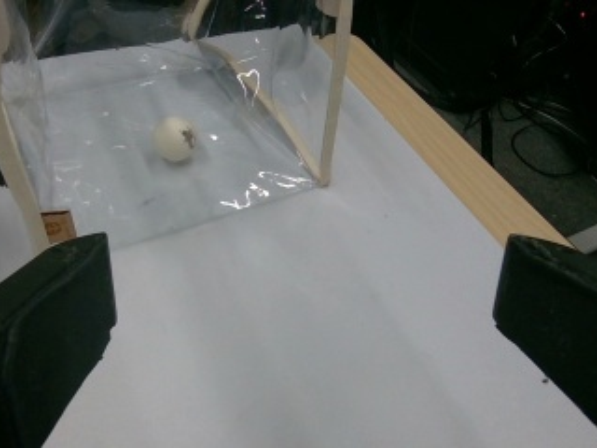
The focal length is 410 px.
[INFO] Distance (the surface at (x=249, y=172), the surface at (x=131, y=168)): 106 mm
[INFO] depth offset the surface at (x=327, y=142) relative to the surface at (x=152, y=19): -57 mm
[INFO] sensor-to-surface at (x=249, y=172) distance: 377 mm
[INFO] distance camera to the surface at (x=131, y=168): 354 mm
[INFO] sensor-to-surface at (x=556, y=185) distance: 1423 mm
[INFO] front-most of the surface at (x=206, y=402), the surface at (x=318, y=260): the surface at (x=206, y=402)
